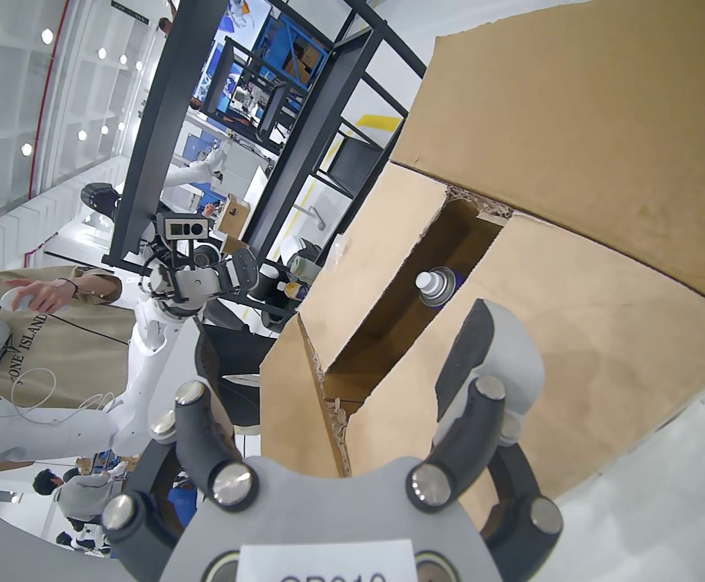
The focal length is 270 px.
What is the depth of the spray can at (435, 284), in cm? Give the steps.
Real size ≈ 4.4 cm
Opposite edges: (422, 302), (449, 268)
Apparent size = √((449 − 422)² + (302 − 268)²) = 43 px
Distance from the camera = focal length × real size / apparent size = 270 × 4.4 / 43 = 27.6 cm
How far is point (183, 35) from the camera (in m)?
0.469
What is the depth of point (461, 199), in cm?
20.3
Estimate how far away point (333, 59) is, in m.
0.742
